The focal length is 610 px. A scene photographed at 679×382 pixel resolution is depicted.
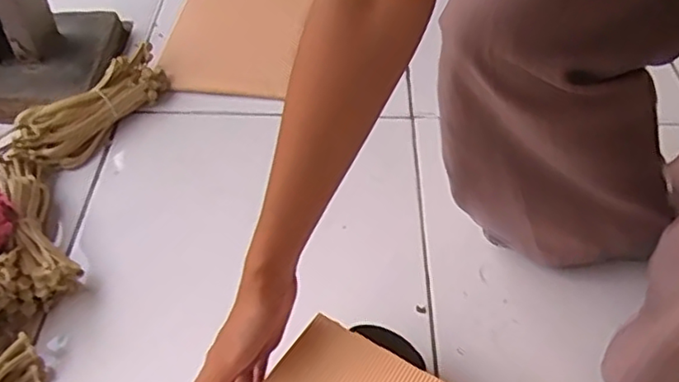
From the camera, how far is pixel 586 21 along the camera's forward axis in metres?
0.40

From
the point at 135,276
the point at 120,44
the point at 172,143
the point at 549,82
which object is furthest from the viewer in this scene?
the point at 120,44

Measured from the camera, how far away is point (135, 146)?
0.76 metres

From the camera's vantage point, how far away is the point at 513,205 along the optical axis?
567mm

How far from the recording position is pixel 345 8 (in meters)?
0.34

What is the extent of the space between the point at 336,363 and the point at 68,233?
0.38m

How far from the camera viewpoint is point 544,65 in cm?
40.6

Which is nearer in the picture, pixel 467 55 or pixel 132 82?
pixel 467 55

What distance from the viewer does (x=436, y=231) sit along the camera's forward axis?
68.5 cm

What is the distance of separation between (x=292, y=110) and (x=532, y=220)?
301mm

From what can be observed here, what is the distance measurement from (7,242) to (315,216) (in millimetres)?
364

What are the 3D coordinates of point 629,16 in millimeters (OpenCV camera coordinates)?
(194, -117, 404)

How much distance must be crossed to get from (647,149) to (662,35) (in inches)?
4.62

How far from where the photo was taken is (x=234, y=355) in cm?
42.9

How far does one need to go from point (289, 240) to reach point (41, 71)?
54.0 cm

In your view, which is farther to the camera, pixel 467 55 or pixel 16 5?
pixel 16 5

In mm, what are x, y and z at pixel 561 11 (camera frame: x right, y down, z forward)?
(145, -117, 394)

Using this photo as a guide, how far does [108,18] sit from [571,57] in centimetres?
70.3

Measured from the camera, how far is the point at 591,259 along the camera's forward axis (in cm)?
63.6

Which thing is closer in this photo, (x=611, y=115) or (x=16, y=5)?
(x=611, y=115)

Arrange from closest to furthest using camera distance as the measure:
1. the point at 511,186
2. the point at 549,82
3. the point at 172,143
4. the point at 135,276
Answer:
the point at 549,82 < the point at 511,186 < the point at 135,276 < the point at 172,143

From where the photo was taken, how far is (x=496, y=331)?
0.62 m

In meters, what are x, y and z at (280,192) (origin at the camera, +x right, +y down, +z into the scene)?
(-0.040, 0.001, 0.413)
